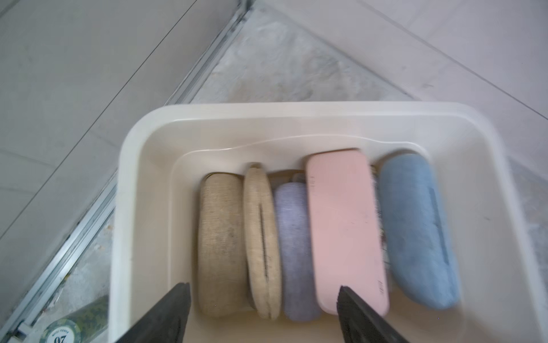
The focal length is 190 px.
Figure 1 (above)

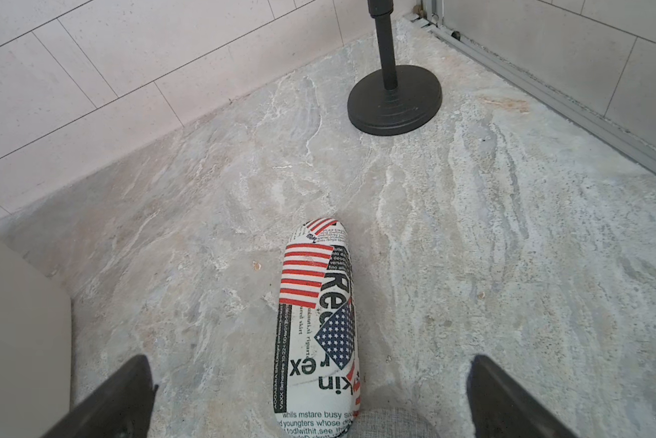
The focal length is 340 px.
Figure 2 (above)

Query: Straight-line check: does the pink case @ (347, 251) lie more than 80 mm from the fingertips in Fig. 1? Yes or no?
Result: yes
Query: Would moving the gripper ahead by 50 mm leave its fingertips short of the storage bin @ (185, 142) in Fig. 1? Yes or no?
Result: yes
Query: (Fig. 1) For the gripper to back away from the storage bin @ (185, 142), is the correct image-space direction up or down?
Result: down
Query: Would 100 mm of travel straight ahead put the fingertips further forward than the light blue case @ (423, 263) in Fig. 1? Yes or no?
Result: yes
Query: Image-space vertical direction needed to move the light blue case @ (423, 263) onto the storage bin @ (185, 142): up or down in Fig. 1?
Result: up
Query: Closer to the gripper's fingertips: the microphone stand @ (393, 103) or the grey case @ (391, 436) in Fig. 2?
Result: the grey case
